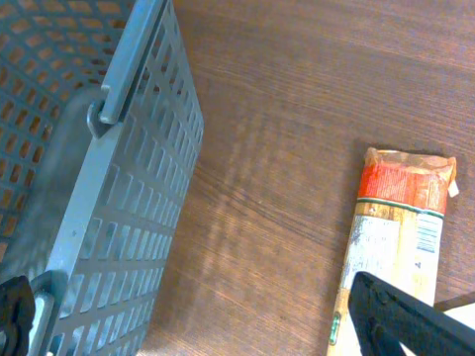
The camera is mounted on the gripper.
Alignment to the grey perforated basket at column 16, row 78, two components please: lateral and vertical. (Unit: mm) 223 millimetres left, then 9 millimetres up.
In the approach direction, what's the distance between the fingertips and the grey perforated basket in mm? 343 millimetres.
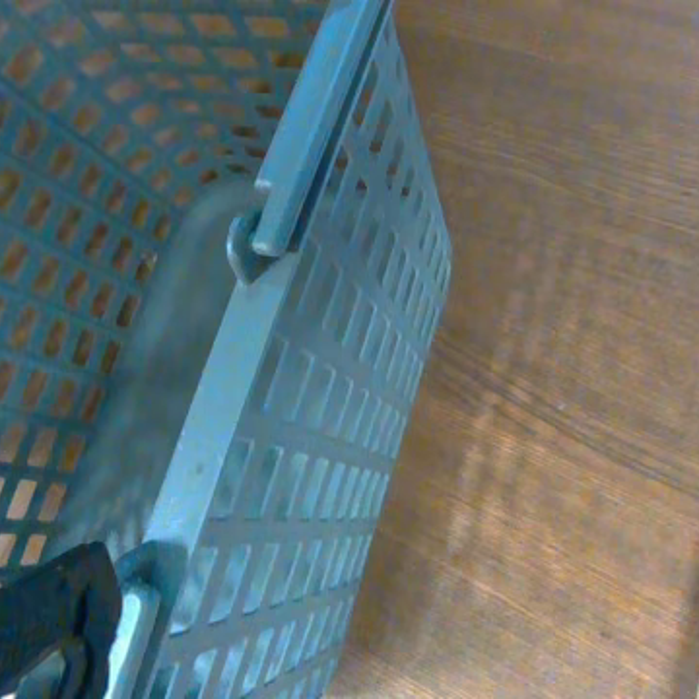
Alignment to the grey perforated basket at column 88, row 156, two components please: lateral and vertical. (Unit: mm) 218 millimetres left, then 9 millimetres up.
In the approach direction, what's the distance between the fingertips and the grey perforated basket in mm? 338 millimetres.
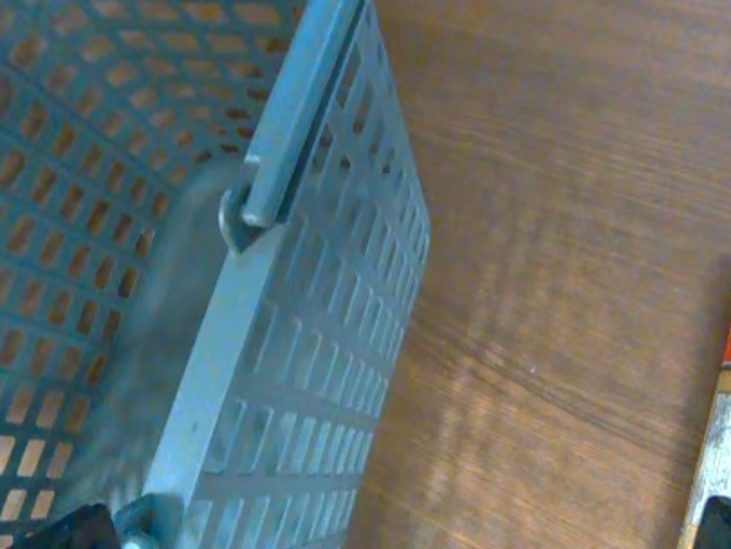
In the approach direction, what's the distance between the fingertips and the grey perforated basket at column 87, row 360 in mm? 317 millimetres.
